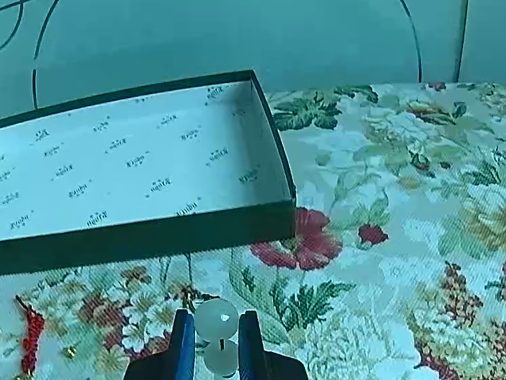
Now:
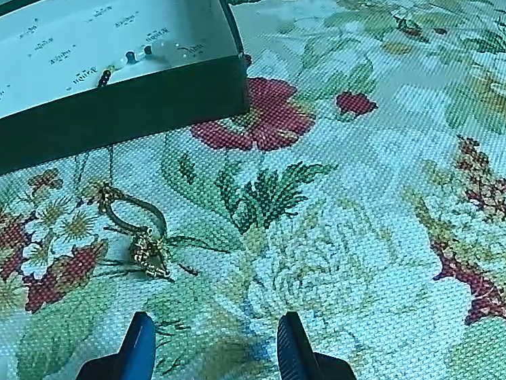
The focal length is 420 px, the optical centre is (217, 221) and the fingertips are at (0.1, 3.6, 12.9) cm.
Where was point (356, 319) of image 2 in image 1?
out of view
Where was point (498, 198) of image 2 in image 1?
[468, 311]
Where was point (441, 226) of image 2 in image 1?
[423, 331]
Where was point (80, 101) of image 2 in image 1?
[171, 222]
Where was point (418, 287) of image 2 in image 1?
[403, 372]
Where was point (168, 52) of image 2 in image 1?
[231, 176]
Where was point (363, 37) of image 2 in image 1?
[383, 171]
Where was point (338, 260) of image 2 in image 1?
[351, 353]
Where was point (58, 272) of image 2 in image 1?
[153, 348]
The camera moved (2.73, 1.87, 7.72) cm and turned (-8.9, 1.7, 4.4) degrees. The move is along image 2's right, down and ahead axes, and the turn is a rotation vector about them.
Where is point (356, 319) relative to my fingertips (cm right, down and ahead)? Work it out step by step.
In image 1: out of view, so can't triangulate
Estimated depth ≈ 13.7 cm
Right of the camera ≈ 4.8 cm
Down from the camera ≈ 3.4 cm
Offset = (right, down, depth) − fingertips = (4.8, 3.4, 13.7) − (0.1, 3.6, 12.9) = (4.7, -0.2, 0.8) cm
Would closing now pinch that exact spot? maybe
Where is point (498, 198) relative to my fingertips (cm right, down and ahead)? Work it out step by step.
In image 1: (468, 311)
Lens distortion: too large to triangulate
Estimated depth ≈ 15.6 cm
Right of the camera ≈ 12.5 cm
Down from the camera ≈ -1.0 cm
Offset = (right, down, depth) − fingertips = (12.5, -1.0, 15.6) − (0.1, 3.6, 12.9) = (12.4, -4.6, 2.7) cm
Would closing now pinch that exact spot? no
